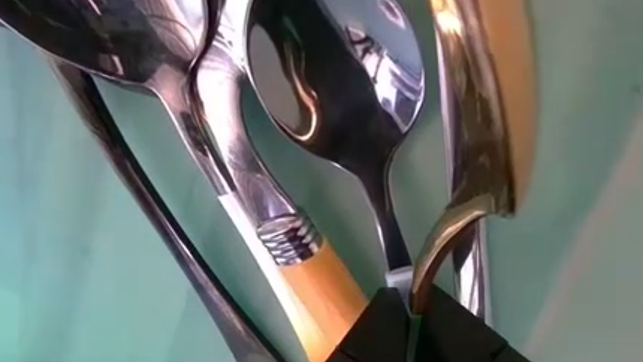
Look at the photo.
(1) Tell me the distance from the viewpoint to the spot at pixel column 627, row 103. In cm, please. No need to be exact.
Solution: 9 centimeters
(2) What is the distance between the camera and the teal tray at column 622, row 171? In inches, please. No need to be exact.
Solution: 4 inches
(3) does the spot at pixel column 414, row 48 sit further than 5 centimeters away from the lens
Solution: Yes
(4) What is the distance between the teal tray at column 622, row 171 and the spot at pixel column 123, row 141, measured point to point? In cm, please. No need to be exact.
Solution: 10 centimeters
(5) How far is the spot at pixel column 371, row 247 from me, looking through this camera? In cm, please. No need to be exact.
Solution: 11 centimeters
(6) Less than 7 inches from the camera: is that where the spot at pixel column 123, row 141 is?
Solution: Yes
